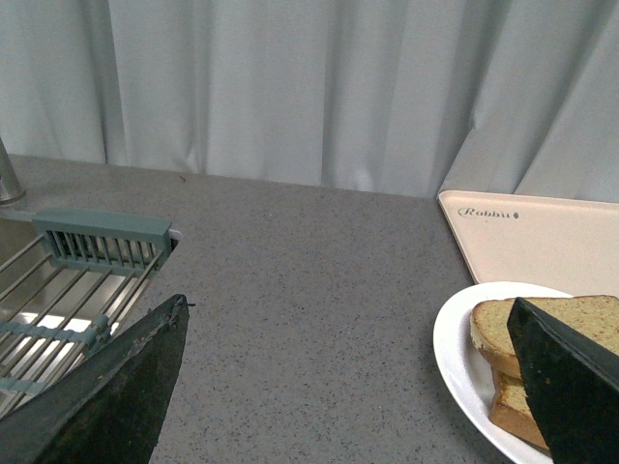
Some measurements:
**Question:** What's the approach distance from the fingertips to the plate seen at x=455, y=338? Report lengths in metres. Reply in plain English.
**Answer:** Counting only the direction the gripper points, the plate seen at x=455, y=338 is ahead of the jaw tips by 0.193 m.

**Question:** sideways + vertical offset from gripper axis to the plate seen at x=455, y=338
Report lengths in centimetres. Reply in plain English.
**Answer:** The in-plane displacement from the gripper axis to the plate seen at x=455, y=338 amounts to 13.1 cm to the right and 19.9 cm down.

